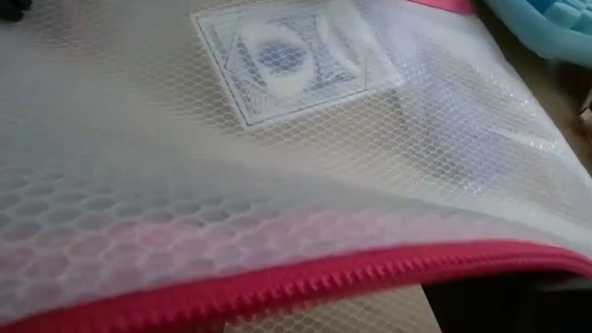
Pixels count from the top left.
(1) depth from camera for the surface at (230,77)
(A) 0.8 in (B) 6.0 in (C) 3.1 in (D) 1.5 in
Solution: B
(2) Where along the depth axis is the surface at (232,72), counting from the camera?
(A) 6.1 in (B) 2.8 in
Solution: A
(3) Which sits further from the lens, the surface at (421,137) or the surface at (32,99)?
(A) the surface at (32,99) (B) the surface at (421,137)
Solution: B
